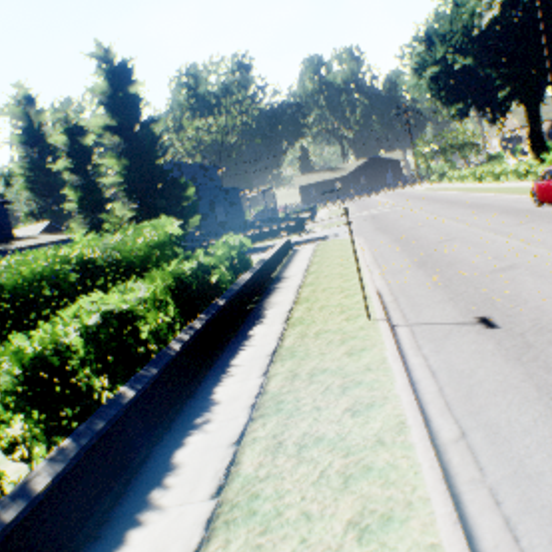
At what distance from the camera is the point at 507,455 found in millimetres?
5777

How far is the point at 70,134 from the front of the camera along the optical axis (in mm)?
62885

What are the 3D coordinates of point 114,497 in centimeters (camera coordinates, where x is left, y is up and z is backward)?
(170, -235, -669)

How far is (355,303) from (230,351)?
3361 mm

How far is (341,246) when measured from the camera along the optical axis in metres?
28.8

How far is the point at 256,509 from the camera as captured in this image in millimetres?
5662

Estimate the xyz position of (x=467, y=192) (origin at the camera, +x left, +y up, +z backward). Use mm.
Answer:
(-14514, 6211, -48092)

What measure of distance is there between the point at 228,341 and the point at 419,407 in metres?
6.54

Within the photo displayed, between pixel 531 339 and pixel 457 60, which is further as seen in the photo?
pixel 457 60

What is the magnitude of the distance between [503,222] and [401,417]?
18920 mm

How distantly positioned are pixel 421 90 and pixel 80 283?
48.6 metres

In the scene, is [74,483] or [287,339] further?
[287,339]

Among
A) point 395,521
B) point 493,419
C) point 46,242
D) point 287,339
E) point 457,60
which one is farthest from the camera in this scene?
point 457,60

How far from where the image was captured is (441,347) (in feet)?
31.9

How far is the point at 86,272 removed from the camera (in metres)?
17.8

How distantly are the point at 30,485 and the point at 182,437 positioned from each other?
271 centimetres

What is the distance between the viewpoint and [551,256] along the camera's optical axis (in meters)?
15.0

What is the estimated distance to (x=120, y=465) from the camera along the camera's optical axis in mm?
7283

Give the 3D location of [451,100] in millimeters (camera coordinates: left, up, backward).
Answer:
(-15998, 15758, -58209)

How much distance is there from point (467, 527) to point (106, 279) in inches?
557

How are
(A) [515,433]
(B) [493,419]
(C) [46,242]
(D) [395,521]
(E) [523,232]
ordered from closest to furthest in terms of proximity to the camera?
(D) [395,521], (A) [515,433], (B) [493,419], (E) [523,232], (C) [46,242]

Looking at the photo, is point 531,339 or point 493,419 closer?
point 493,419

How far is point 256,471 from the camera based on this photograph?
21.3ft
